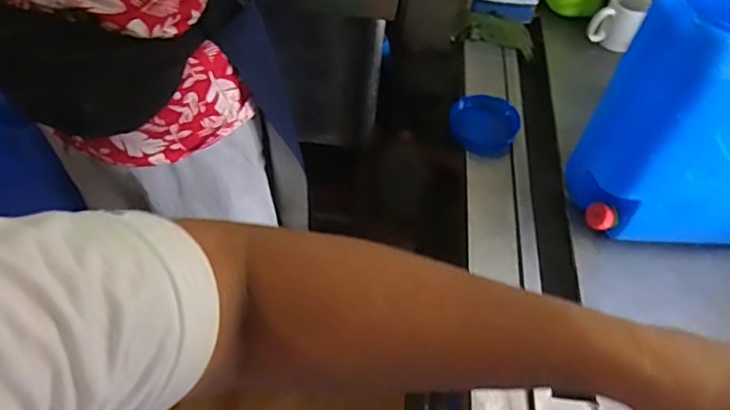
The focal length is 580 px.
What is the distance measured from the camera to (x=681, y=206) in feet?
2.575

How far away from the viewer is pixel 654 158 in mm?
725

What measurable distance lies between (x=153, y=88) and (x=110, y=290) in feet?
1.801

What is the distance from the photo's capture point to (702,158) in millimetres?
704

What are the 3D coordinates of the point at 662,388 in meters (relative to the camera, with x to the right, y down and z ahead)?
(0.148, 0.092, 0.287)

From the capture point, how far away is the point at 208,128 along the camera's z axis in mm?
814

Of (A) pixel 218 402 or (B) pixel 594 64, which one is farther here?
(A) pixel 218 402

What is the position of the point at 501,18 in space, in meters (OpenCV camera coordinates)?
(0.273, -0.373, 1.153)

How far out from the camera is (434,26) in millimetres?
1430

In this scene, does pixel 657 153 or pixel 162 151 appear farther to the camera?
pixel 162 151

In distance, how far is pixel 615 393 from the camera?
29.8cm

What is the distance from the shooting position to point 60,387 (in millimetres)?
205

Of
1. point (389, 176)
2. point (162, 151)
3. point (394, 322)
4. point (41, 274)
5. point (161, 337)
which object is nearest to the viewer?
point (41, 274)

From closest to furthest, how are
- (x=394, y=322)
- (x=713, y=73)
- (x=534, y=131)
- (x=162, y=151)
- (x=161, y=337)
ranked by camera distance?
(x=161, y=337)
(x=394, y=322)
(x=713, y=73)
(x=162, y=151)
(x=534, y=131)

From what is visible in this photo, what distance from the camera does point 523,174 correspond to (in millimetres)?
955

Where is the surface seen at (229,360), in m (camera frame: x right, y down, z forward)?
(-0.074, 0.085, 0.314)

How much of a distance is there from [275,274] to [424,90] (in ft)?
4.451

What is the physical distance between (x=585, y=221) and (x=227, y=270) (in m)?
0.712

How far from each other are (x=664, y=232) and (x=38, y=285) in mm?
849

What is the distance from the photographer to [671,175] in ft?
2.416

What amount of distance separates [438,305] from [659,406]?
0.122m

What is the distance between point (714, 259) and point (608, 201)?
7.94 inches

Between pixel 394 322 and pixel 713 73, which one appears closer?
pixel 394 322
